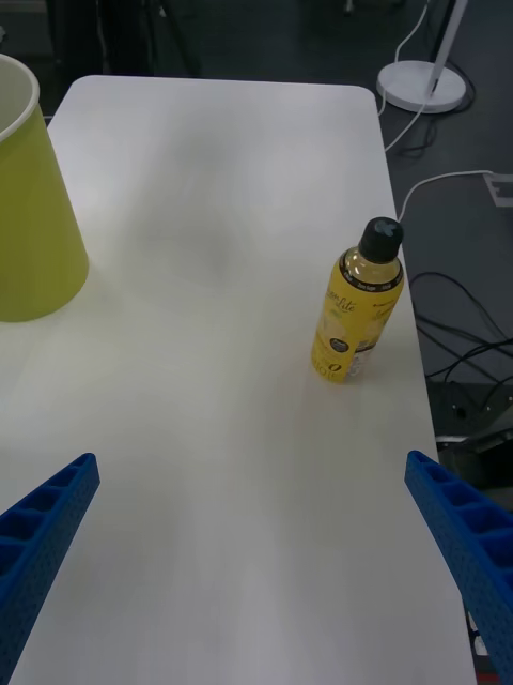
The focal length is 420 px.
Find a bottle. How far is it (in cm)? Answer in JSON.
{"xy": [357, 304], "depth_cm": 34.7}
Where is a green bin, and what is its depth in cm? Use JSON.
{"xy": [32, 215], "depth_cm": 42.4}
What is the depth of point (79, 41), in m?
1.59
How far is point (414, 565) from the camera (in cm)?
37.2
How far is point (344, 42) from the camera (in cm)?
262.6
